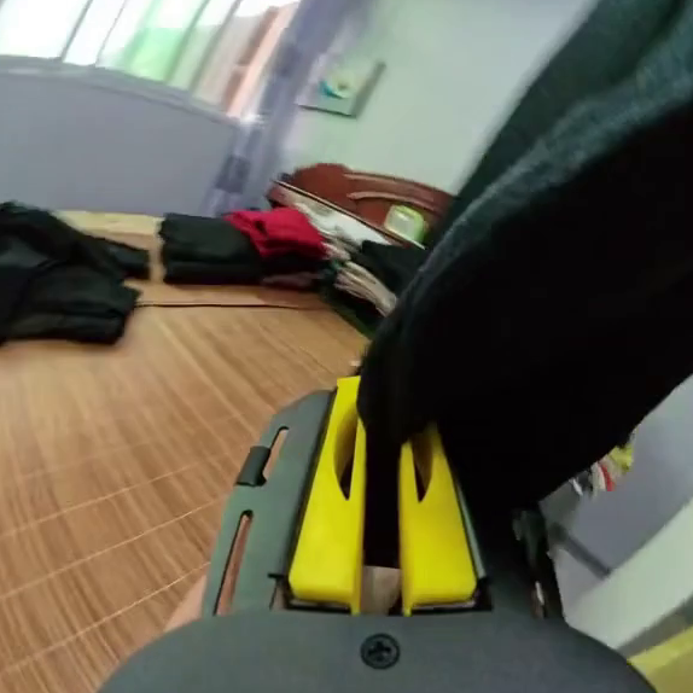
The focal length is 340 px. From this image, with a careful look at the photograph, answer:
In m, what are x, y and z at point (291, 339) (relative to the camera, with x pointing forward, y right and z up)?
(1.031, -0.167, 0.021)

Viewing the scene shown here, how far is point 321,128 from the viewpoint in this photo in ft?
8.099

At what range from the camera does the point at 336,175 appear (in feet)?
7.832

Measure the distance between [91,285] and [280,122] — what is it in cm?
264.3

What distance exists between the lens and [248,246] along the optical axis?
4.025 feet

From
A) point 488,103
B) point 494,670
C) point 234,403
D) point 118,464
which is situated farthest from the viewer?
point 488,103

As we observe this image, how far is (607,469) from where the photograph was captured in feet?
3.301

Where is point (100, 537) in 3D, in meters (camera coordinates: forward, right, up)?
(0.310, -0.306, -0.219)

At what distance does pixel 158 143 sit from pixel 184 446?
2567 mm

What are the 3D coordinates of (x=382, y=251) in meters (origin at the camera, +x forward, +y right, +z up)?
(1.421, 0.147, 0.405)

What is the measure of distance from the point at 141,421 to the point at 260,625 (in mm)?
579

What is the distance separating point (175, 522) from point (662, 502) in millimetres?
2131

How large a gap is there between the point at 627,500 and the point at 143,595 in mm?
2080

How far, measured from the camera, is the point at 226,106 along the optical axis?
2413mm

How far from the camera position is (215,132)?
2.355 metres

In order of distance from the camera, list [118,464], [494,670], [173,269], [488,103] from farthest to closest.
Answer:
1. [488,103]
2. [173,269]
3. [118,464]
4. [494,670]

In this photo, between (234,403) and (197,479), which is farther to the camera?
(234,403)

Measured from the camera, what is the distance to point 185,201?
2518 mm

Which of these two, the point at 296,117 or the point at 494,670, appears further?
the point at 296,117

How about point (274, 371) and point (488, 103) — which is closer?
point (274, 371)

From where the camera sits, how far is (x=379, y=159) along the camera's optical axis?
2.205 m

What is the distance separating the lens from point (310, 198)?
2312mm

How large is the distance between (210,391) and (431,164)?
1.987 metres
